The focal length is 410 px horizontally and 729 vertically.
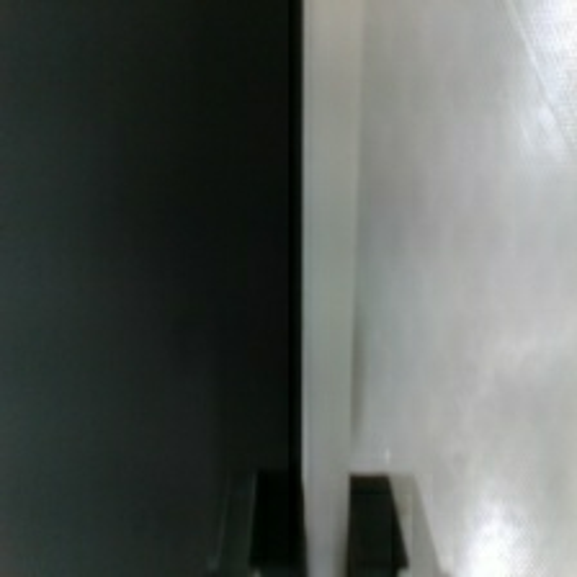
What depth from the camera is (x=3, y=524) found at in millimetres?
124

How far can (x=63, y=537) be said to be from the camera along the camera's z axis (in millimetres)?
124
